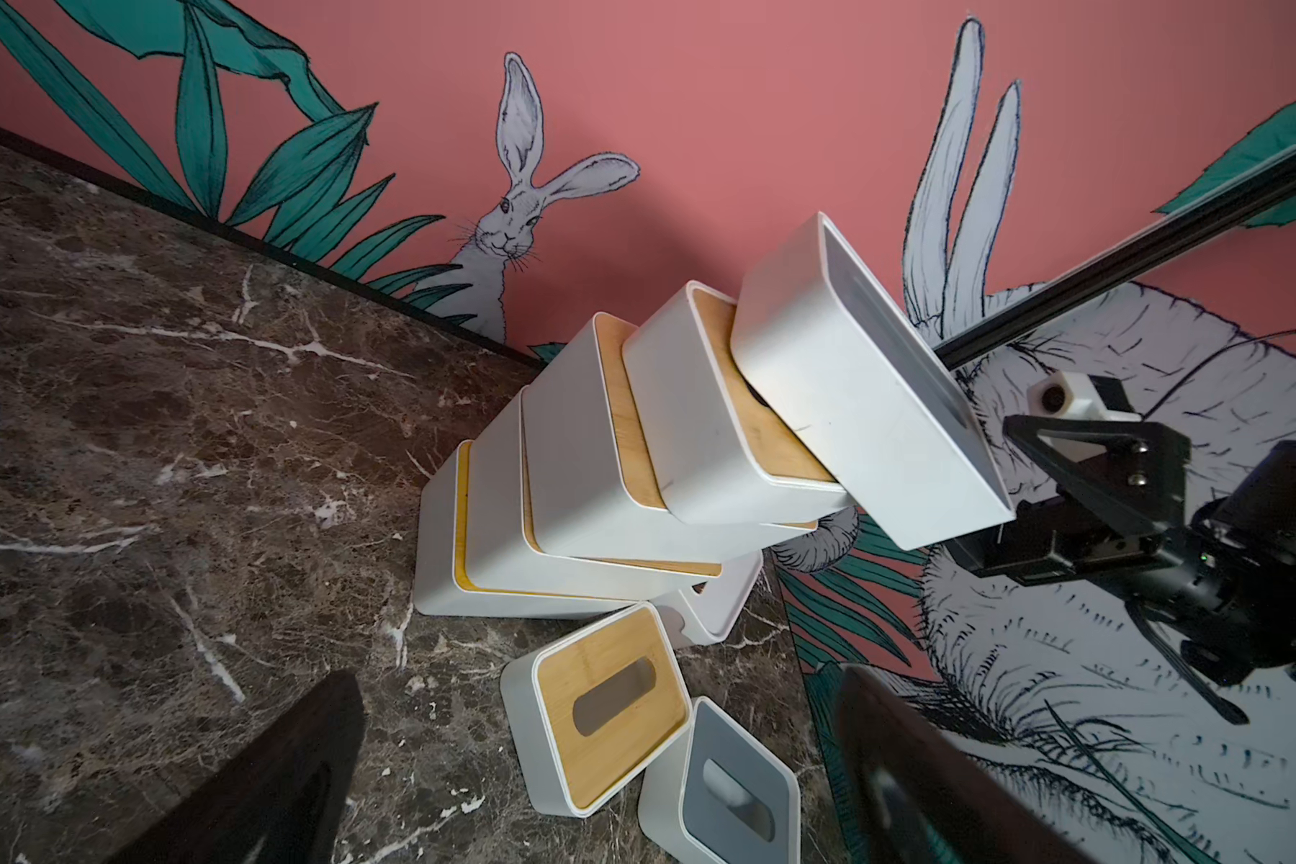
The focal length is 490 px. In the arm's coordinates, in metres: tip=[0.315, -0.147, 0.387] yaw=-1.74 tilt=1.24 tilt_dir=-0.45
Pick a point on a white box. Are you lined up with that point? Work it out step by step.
White box: at (832, 355)
Going straight down, the gripper lands at: (244, 787)
Gap right in the image ≈ 0.130 m
Gap up in the image ≈ 0.148 m
Image right, in the arm's axes = (cos(yaw), sin(yaw)) = (cos(-1.74), sin(-1.74)) = (-0.168, -0.986)
Image up, in the arm's axes = (-sin(yaw), cos(yaw)) = (0.986, -0.168)
Move = gap right * image right + gap up * image up = 0.130 * (-0.168, -0.986) + 0.148 * (0.986, -0.168) = (0.124, -0.153) m
Goal = tip + move = (0.315, -0.147) + (0.124, -0.153) = (0.439, -0.300) m
Length of the move = sqrt(0.124^2 + (-0.153)^2) = 0.197 m
Lined up (within 0.02 m)? 0.197 >= 0.02, so no
